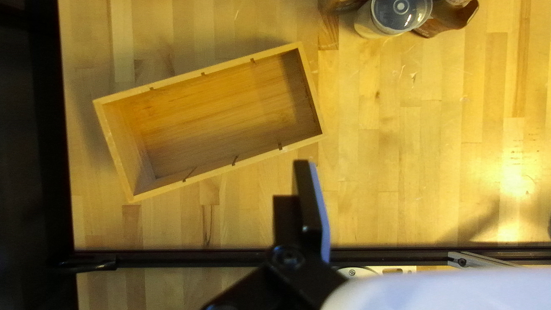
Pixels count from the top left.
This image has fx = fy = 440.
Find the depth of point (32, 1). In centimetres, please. Close to 78.9 centimetres.
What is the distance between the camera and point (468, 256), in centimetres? I'd estimate 61.8 centimetres.
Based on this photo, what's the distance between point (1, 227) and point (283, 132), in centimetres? I get 47.5 centimetres.
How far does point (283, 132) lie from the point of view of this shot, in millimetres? Estimated at 602 millimetres.
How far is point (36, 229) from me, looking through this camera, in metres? Roughly 0.764 metres.
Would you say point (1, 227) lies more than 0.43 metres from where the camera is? yes
